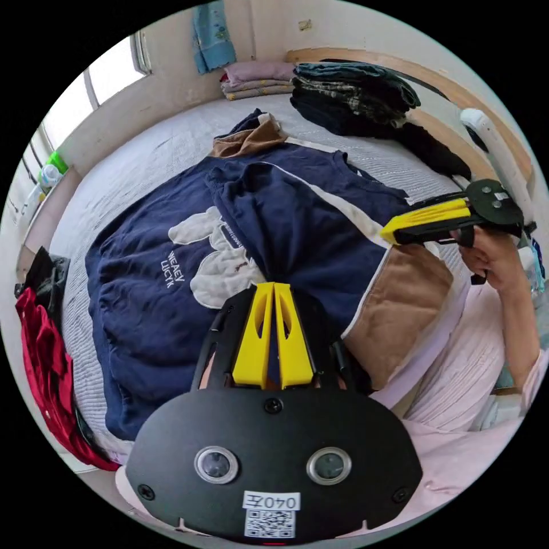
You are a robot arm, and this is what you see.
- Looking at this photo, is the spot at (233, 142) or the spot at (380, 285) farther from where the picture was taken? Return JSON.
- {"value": "spot at (233, 142)"}
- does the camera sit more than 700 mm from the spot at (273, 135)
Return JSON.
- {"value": false}
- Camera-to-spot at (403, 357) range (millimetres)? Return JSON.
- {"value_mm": 138}
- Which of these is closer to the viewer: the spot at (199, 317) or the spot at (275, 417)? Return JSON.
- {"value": "spot at (275, 417)"}
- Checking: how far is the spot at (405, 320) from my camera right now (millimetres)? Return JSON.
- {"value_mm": 153}
